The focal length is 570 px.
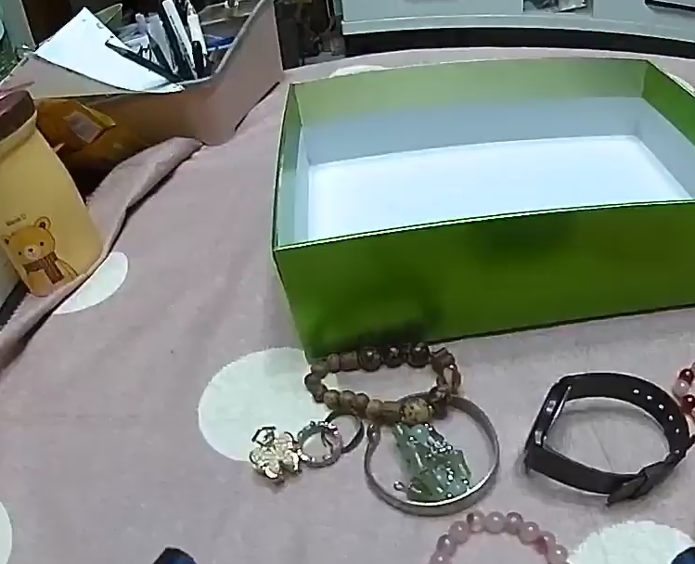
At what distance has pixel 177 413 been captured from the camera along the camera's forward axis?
0.279 m

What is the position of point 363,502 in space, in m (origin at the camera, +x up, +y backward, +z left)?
(-0.091, -0.225, -0.005)

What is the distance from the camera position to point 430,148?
1.416ft

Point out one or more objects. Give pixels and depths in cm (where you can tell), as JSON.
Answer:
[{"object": "wooden bead bracelet", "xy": [378, 360]}, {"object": "pink bead bracelet", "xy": [498, 518]}, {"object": "pen holder", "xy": [211, 80], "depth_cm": 47.0}, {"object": "jade pendant", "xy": [429, 460], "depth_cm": 22.2}, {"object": "gold brooch", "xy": [276, 455], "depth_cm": 23.7}, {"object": "red bead bracelet", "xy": [693, 409]}]

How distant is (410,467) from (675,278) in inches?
6.69

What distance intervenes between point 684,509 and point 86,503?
0.276 meters

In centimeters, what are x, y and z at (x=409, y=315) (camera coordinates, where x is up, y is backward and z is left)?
(-1.6, -27.1, -3.0)

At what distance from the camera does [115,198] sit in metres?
0.438

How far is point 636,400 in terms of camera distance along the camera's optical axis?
0.230 metres

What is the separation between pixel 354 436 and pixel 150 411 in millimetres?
113

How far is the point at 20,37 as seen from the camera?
216.5 cm

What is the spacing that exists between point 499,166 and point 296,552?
0.302m

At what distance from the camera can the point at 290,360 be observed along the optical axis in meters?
0.293

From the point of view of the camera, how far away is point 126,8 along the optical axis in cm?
314.5

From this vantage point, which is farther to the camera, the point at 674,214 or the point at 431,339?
the point at 431,339

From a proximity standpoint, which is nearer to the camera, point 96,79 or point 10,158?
point 10,158

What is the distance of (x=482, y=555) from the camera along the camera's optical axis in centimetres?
19.8

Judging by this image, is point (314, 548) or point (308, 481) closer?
point (314, 548)
